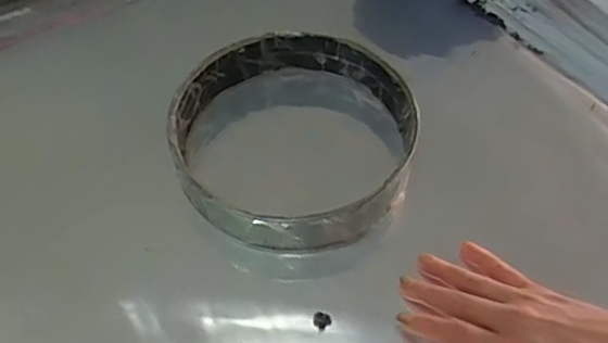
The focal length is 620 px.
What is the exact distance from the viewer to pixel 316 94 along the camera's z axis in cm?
58.4

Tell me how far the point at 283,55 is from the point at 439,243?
22.1 cm

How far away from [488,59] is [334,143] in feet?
0.514

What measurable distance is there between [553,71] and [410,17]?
161mm

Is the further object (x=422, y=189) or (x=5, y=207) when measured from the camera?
(x=422, y=189)

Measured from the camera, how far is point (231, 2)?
822 millimetres

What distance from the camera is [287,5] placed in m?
0.785

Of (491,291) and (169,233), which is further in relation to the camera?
(169,233)

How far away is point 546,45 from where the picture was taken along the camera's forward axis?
1.864 ft

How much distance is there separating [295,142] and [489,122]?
0.171 m

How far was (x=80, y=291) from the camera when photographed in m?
0.436

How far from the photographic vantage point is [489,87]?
1.764ft

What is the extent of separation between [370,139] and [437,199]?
0.273ft

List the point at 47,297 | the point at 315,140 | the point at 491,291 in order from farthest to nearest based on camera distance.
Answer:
the point at 315,140
the point at 47,297
the point at 491,291

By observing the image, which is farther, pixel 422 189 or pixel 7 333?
pixel 422 189

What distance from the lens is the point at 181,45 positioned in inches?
35.12

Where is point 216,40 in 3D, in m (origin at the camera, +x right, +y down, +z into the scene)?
(-0.123, -0.185, 0.869)

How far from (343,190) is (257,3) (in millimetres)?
347

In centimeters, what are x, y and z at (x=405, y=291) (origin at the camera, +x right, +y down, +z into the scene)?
(6.8, 8.0, 41.3)

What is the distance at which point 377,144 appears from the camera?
22.76 inches

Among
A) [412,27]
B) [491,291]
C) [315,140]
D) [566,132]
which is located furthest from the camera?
[412,27]

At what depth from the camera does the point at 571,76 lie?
0.550m

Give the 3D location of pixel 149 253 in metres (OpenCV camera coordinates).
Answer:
(-0.112, 0.060, 0.448)
